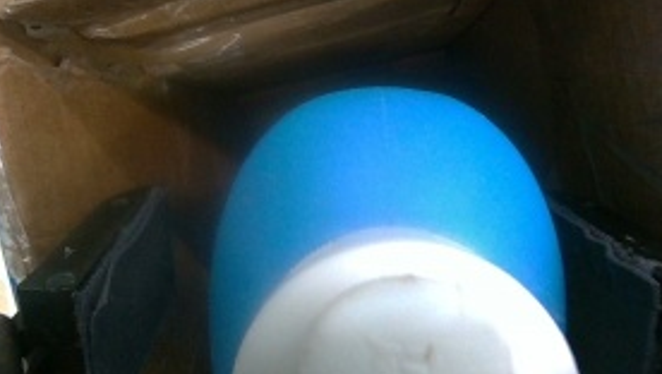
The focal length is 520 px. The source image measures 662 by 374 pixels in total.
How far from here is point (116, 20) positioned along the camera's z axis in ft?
0.323

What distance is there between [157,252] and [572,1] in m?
0.088

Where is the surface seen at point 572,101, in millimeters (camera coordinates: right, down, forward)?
(48, -17, 107)

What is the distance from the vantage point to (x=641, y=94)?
8.5 cm

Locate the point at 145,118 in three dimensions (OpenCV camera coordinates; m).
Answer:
(-0.044, -0.016, 0.121)

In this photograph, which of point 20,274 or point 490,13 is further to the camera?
point 490,13

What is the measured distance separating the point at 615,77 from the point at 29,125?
0.098 metres

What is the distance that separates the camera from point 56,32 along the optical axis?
92 millimetres

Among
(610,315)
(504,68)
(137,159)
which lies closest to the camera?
(610,315)

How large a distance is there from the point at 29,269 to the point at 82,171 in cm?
2.1

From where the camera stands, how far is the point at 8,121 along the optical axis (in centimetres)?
7.7

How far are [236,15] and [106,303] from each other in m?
0.072

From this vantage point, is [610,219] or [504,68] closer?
[610,219]

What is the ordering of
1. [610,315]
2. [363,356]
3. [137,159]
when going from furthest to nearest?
1. [137,159]
2. [610,315]
3. [363,356]

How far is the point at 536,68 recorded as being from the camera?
0.397 ft

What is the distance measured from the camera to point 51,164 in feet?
0.274

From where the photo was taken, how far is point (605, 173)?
0.282ft

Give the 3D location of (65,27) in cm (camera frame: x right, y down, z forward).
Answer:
(-5.0, -3.0, 9.4)

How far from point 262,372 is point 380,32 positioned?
12.4cm

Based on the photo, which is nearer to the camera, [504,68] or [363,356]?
[363,356]

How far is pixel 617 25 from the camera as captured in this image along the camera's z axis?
87mm

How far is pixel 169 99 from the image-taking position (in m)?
0.137

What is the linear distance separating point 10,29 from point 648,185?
0.101m
